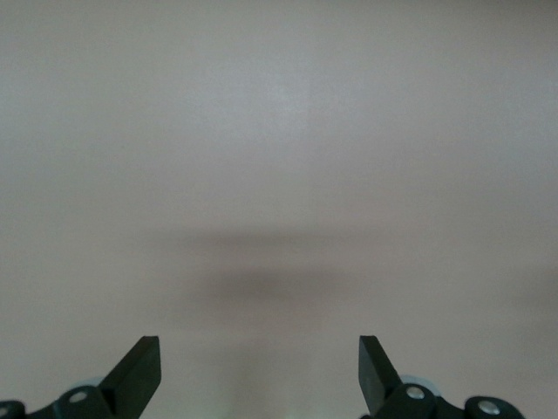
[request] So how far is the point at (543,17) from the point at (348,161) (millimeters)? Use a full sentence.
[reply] The actual distance between the point at (543,17) and the point at (348,161) is close to 383 mm.
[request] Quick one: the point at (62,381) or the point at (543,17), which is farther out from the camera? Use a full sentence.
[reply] Between the point at (543,17) and the point at (62,381), the more distant from the lens is the point at (62,381).
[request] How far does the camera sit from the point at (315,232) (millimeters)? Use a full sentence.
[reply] The point at (315,232) appears at a camera distance of 598 mm.
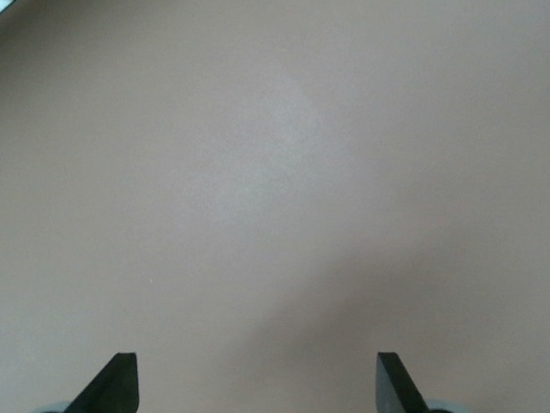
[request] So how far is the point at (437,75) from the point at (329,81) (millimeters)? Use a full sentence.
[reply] The actual distance between the point at (437,75) and the point at (329,81) is close to 113 mm.
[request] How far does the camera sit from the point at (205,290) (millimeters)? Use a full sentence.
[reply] The point at (205,290) appears at a camera distance of 444 mm.
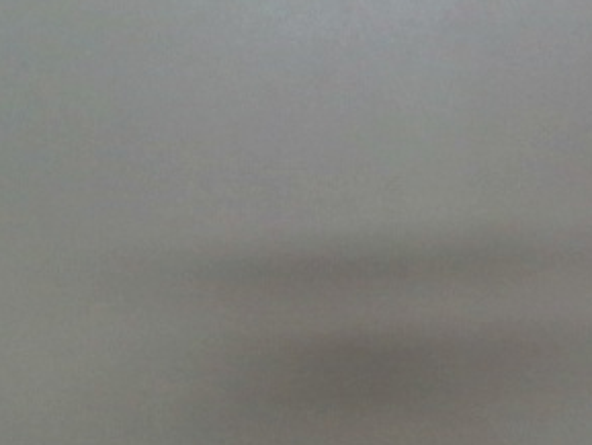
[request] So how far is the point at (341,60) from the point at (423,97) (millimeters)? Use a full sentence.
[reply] The actual distance between the point at (341,60) and the point at (423,97) is close to 65 mm.
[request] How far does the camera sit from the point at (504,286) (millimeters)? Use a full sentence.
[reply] The point at (504,286) appears at a camera distance of 584 mm.
